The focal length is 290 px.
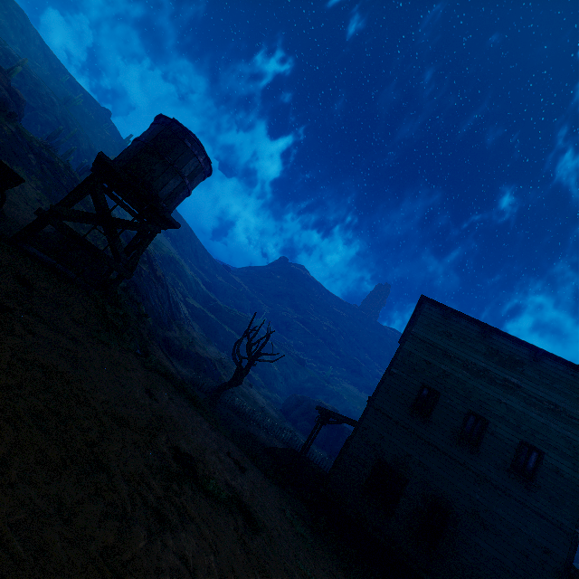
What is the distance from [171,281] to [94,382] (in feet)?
160

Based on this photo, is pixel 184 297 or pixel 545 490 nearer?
pixel 545 490

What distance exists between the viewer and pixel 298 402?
146ft

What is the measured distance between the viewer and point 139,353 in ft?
33.0

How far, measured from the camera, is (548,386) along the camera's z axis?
12336mm

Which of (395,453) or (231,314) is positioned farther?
(231,314)

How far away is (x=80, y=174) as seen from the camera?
107 ft

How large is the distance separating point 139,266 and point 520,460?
30.3m

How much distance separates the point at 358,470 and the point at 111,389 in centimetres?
1104

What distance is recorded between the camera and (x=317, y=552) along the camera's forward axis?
7570 mm

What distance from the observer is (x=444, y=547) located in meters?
10.7

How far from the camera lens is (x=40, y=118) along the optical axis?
41.4 metres

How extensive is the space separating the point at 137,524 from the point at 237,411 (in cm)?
1966

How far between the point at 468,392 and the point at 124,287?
18.1 metres

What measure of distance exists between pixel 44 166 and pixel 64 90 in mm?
60830

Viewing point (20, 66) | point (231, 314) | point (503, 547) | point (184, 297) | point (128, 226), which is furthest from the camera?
point (231, 314)

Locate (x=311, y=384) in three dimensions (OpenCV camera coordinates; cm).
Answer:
(563, 2402, 7356)

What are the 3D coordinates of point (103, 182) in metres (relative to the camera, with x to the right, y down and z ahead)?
(-6.81, -3.93, 10.60)

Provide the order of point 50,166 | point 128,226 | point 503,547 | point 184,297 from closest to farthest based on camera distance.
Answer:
point 128,226, point 503,547, point 50,166, point 184,297

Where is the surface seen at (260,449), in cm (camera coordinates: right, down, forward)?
(-166, 899, 1630)

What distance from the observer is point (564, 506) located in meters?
10.6

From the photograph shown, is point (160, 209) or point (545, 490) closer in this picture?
point (160, 209)

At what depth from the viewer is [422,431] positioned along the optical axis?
12.5 meters
